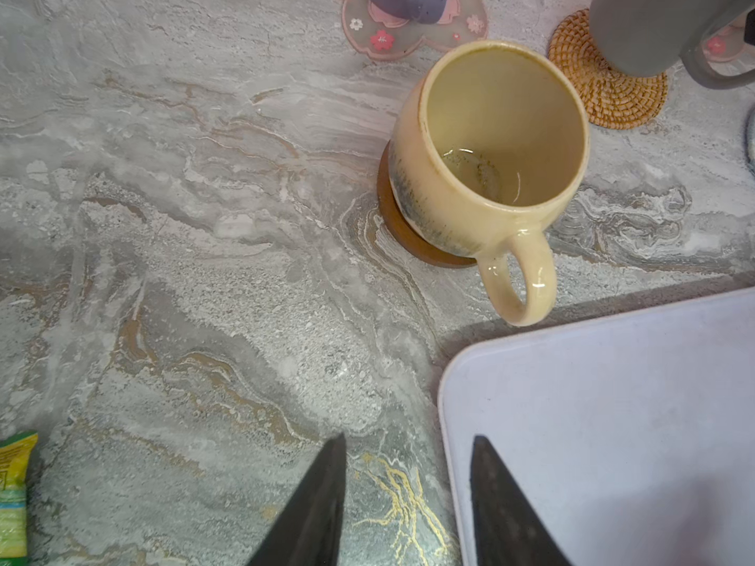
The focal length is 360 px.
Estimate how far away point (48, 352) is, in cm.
20.3
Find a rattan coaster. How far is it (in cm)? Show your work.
Pixel: (624, 99)
Edge pixels: (552, 36), (652, 117)
Size in the image = √((652 − 552)² + (117 − 36)²) = 129 px
Real size ≈ 10.5 cm
Distance = focal length × real size ÷ size in the image = 360 × 10.5 ÷ 129 = 29.3 cm
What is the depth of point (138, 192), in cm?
22.8
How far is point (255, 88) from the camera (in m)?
0.255
